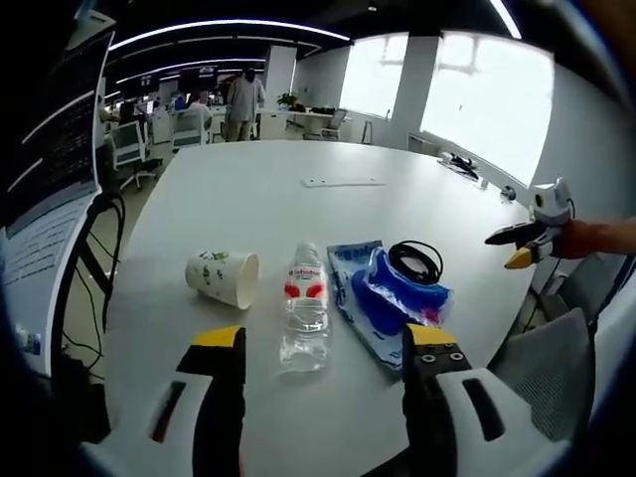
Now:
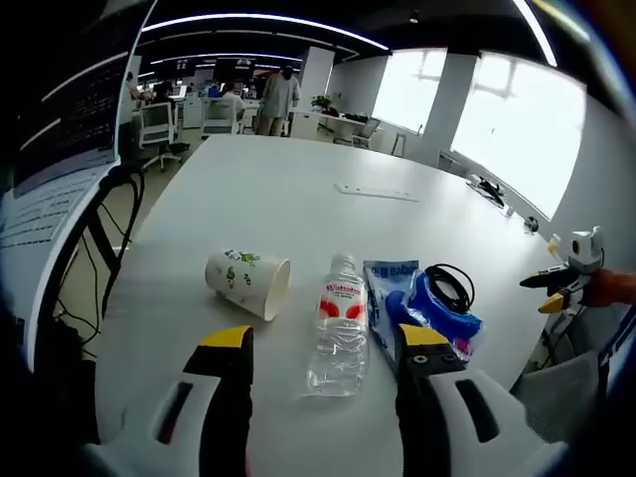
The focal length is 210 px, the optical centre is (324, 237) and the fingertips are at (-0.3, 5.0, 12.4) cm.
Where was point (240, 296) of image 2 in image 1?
[215, 290]
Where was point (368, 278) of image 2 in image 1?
[331, 262]
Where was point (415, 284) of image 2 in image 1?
[376, 261]
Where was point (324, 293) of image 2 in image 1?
[287, 278]
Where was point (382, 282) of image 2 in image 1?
[346, 264]
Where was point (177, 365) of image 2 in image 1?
[170, 364]
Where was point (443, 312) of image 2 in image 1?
[406, 284]
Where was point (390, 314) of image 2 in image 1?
[356, 292]
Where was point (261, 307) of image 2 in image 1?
[234, 297]
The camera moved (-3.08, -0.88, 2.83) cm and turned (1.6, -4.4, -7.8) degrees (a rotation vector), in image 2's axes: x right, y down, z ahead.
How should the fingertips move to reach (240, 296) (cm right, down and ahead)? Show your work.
Match in image 1: (215, 290)
Lens distortion: too large to triangulate
Depth: about 18.7 cm
Right of the camera: about -8.2 cm
Down from the camera: about 5.8 cm
Offset = (right, down, depth) - fingertips = (-8.2, 5.8, 18.7) - (-0.3, 5.0, 12.4) = (-7.9, 0.8, 6.3) cm
Between the fingers? no
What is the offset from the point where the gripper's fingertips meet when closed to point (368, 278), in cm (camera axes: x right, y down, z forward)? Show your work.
Match in image 1: (331, 262)
Lens distortion: small
With the camera's turn undone = (331, 262) rotated by (-1.6, 4.4, 7.8) degrees = (343, 270)
Shift in x = 343 - 368 = -25 px
Pixels from centre = 343 - 324 = 19 px
Depth = (focal length * move right - pixels from centre * move ahead) / shift = (210 * (-3.08) - 19 * 2.83) / (-25) = (-646.8 - 53.77) / (-25) = -700.57 / (-25) = 28.0 cm
Right of the camera: about 5.9 cm
Down from the camera: about 5.7 cm
Offset = (right, down, depth) - fingertips = (5.9, 5.7, 28.0) - (-0.3, 5.0, 12.4) = (6.2, 0.7, 15.6) cm
Between the fingers? no
